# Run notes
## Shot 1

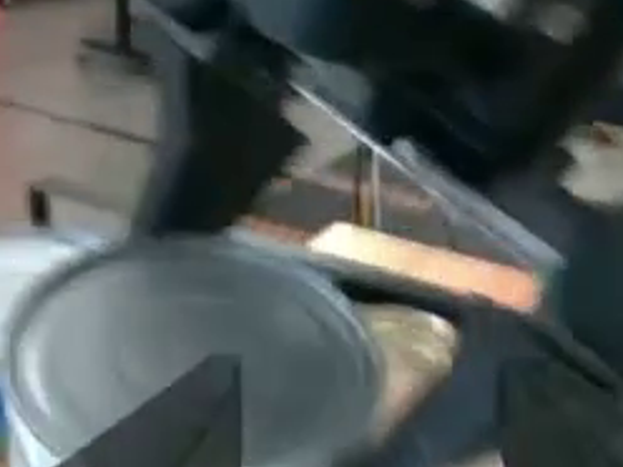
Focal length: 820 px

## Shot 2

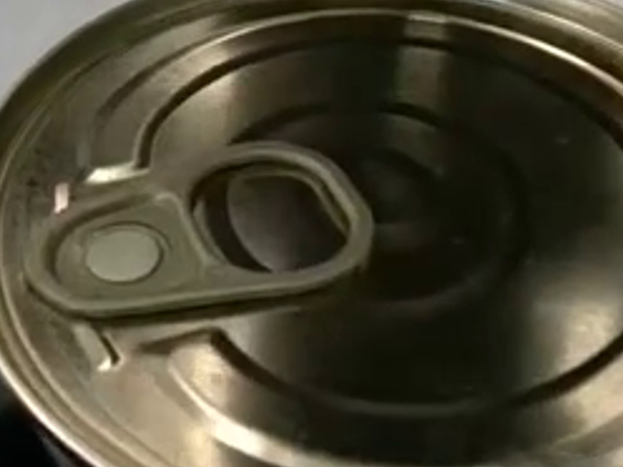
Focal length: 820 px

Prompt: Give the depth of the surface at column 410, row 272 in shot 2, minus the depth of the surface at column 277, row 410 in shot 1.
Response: -0.093 m

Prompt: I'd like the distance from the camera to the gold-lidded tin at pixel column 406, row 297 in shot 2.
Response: 0.075 m

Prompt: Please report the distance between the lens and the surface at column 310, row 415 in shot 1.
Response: 0.170 m

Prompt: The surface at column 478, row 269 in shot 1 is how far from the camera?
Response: 0.701 m

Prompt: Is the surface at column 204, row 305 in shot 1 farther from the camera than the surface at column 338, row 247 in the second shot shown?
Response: yes

